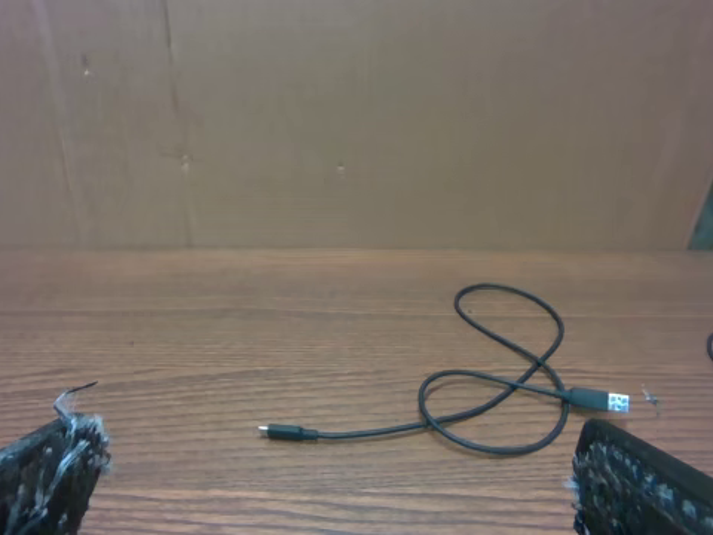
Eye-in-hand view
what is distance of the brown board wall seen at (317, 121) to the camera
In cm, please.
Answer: 57.2 centimeters
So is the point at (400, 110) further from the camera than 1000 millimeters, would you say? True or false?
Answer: false
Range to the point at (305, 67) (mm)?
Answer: 546 millimeters
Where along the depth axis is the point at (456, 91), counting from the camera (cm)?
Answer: 56.3 centimeters
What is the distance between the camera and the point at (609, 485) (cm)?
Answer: 8.6 centimeters
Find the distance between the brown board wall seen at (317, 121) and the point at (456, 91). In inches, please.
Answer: 6.6 inches
